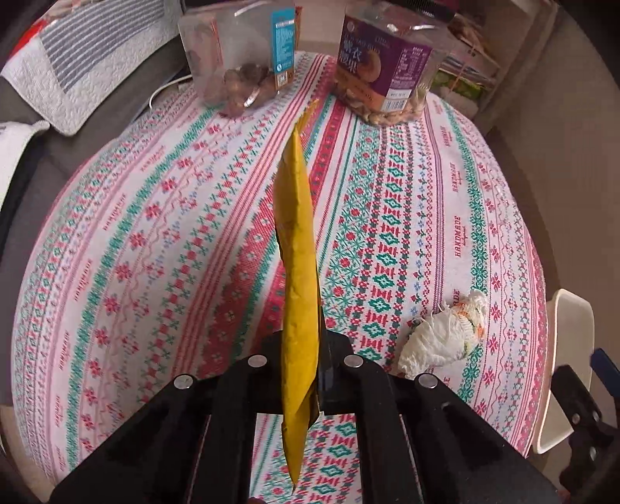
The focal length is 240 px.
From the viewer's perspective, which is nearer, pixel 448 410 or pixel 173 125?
pixel 448 410

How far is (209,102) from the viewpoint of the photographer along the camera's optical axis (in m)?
0.222

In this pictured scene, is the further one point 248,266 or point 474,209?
point 474,209

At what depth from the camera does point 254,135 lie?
208mm

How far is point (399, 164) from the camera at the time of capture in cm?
20.8

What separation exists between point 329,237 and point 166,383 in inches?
6.24

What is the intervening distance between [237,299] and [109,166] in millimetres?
230

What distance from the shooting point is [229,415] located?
0.173 ft

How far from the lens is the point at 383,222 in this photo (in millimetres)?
184

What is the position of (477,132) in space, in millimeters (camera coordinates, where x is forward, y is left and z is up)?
(275, -282, 204)

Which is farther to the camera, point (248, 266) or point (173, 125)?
point (173, 125)

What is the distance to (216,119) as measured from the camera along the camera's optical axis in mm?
224

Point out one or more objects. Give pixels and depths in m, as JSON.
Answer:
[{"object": "yellow wrapper", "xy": [298, 271], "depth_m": 0.066}]

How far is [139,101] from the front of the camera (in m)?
0.518

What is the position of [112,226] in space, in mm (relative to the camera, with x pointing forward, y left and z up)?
(164, 176, 27)

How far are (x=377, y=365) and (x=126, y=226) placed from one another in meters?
0.212

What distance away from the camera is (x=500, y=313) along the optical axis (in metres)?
0.158

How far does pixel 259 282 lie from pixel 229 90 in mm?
203
